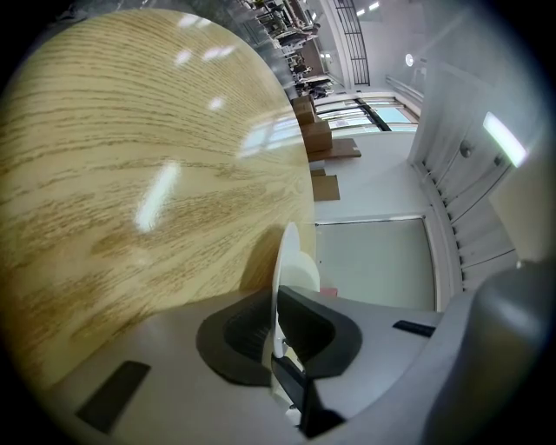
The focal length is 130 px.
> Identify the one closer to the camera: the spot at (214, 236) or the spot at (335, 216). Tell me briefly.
The spot at (214, 236) is nearer the lens.
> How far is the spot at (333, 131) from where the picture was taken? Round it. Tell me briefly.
It's roughly 3.3 m from the lens.
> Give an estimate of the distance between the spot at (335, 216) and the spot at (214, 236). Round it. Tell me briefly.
roughly 2.3 m
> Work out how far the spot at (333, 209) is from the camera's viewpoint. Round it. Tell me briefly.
It's roughly 2.2 m from the lens.
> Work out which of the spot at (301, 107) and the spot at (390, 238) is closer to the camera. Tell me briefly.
The spot at (390, 238), I think.
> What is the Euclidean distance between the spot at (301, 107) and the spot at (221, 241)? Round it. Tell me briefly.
The distance is about 3.3 m.
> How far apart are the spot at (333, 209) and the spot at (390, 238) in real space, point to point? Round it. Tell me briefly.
roughly 1.1 m
